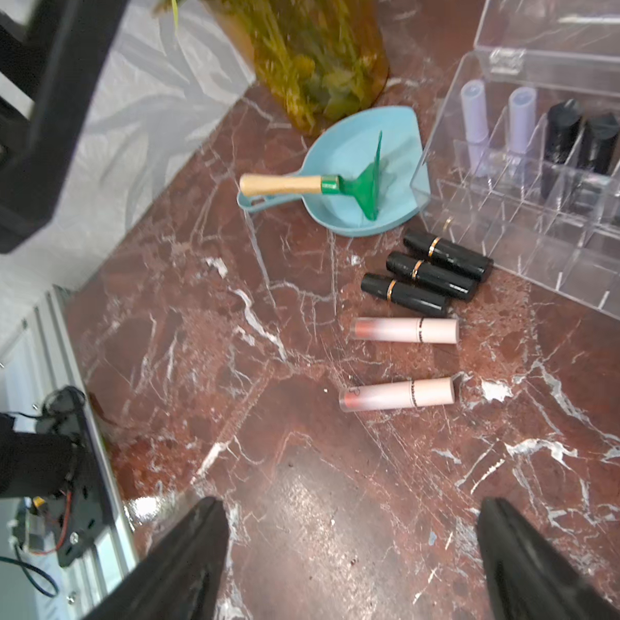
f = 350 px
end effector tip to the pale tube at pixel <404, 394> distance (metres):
0.179
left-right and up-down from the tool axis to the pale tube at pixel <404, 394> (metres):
right: 0.040, then down: 0.086
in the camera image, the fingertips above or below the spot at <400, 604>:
above
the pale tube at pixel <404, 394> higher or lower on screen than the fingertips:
higher
